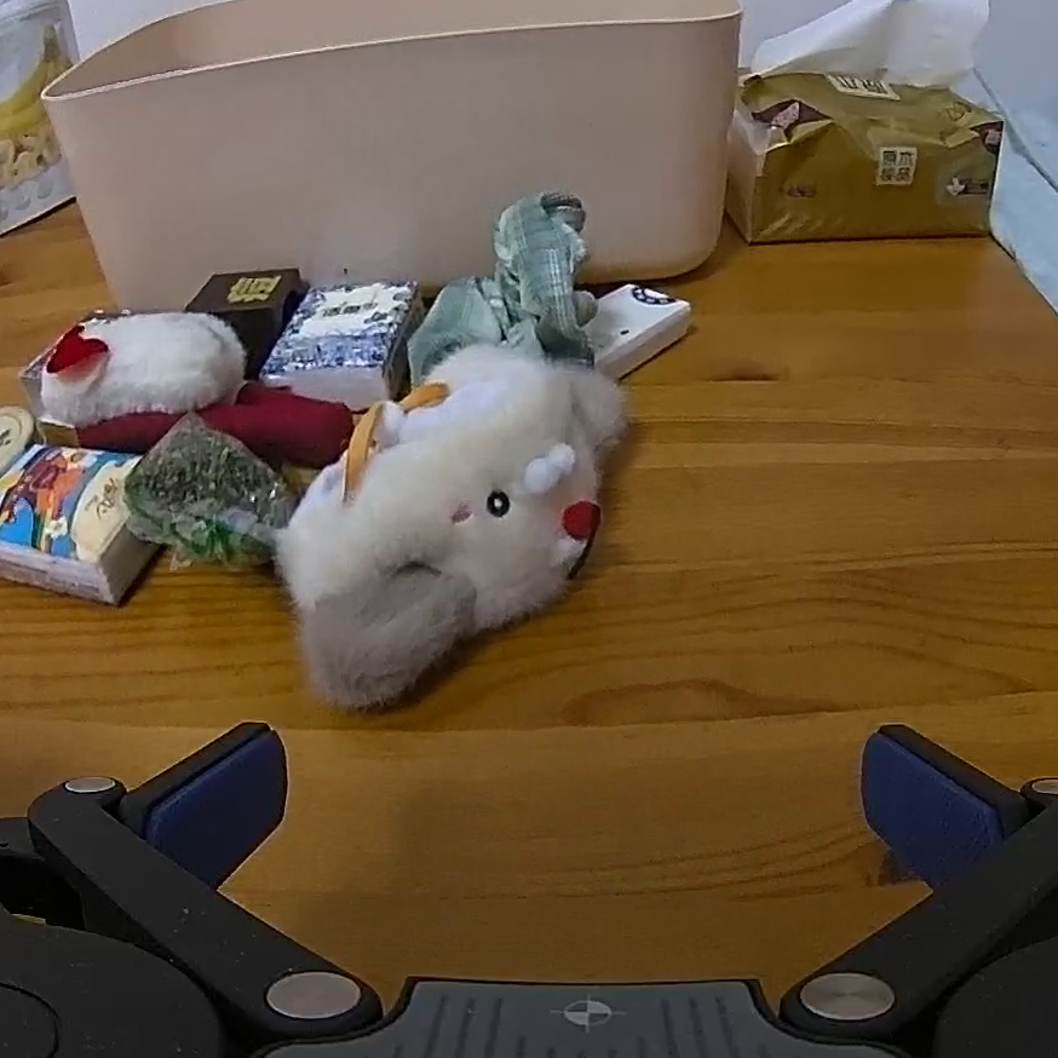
**How big is the white fluffy plush located at 470,521 along its longest side? Roughly is fine.**
11 cm.

**Between the white fluffy plush located at 470,521 and the beige bin located at 355,127, which is nearer the lens?**
The white fluffy plush.

**Could you work out the distance between the beige bin located at 355,127 and the white fluffy plush located at 470,521? Roughly is fine.**
17 cm.

